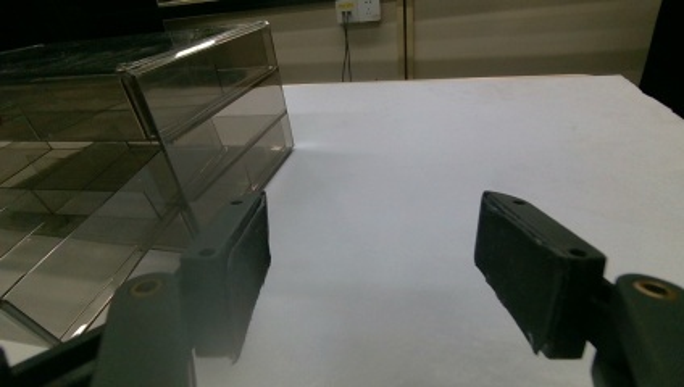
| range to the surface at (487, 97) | 0.350 metres |
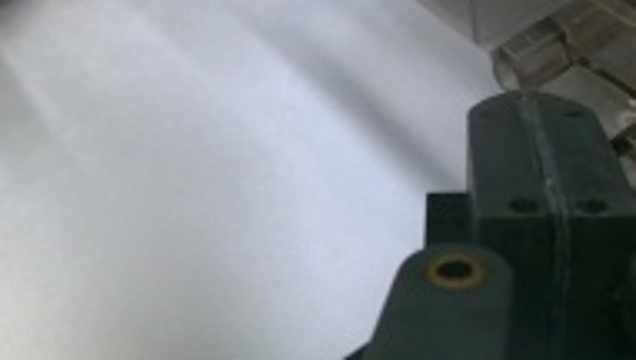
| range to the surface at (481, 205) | 0.075 metres |
